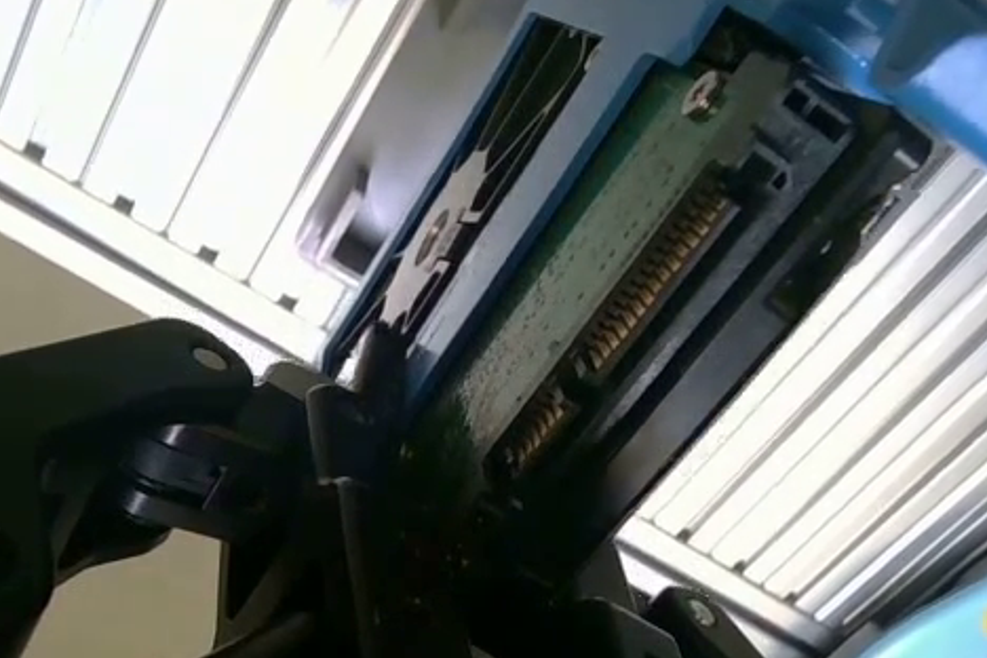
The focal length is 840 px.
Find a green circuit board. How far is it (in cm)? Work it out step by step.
Position in the image: (654, 152)
Opposite edges: (429, 491), (694, 116)
Size in pixels = sqrt((694 - 429)**2 + (491 - 116)**2) = 459 px
Real size ~ 5.9 cm
Distance = focal length * real size / size in pixels = 840 * 5.9 / 459 = 10.8 cm
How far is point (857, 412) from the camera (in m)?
0.396
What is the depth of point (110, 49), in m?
0.326
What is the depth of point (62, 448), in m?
0.087
